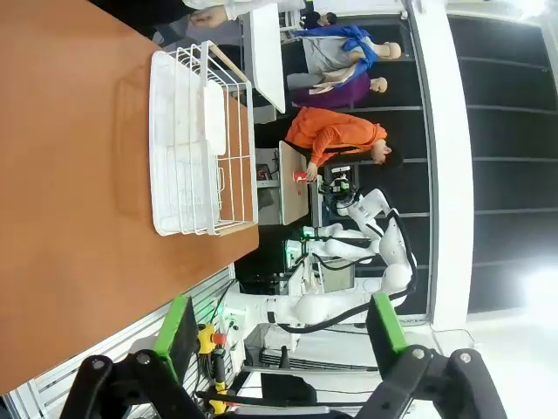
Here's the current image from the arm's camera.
Query: Let me know the depth of the spot at (481, 250). Report lengths in cm.
Result: about 444 cm
Query: I'm wondering how far the spot at (481, 250) is from the spot at (536, 315). Report lengths in cm.
Result: about 162 cm
Query: Which object lies further away from the lens, the spot at (450, 222) or the spot at (357, 294)?
Result: the spot at (450, 222)
Query: Is the spot at (456, 263) nearer to the camera than the spot at (297, 166), or the other way round?
Result: the spot at (297, 166)
Query: For the spot at (47, 311) and the spot at (536, 315), which is farther from the camera?
Result: the spot at (536, 315)
Query: how far apart the spot at (456, 263) and the spot at (47, 311)
Report lengths in cm.
Result: about 523 cm
